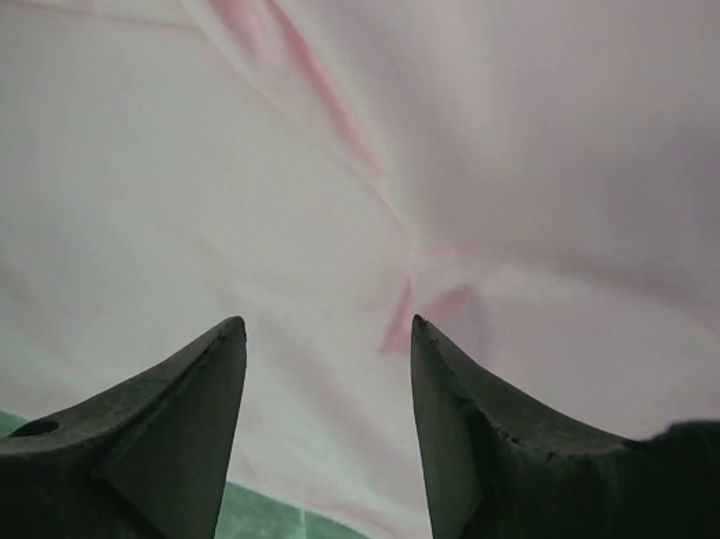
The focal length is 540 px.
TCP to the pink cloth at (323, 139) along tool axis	117 mm
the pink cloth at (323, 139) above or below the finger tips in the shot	above
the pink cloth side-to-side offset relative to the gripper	5 mm to the left
